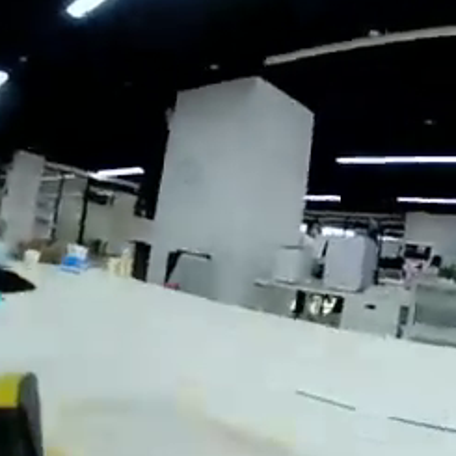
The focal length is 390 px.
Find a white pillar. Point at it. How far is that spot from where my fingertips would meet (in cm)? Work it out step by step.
Where the fingertips would meet: at (289, 374), depth ≈ 12.8 cm
White pillar: at (239, 147), depth ≈ 346.6 cm
Forward = object depth - fingertip depth = 346.6 - 12.8 = 333.8 cm
Right of the fingertips ≈ -16.8 cm
Down from the fingertips ≈ -64.7 cm
Total distance = √(forward² + right² + down²) = √(333.8² + (-16.8)² + (-64.7)²) = 340.4 cm
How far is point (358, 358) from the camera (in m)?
0.843
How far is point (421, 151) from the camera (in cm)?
502.0
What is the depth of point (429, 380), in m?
0.675
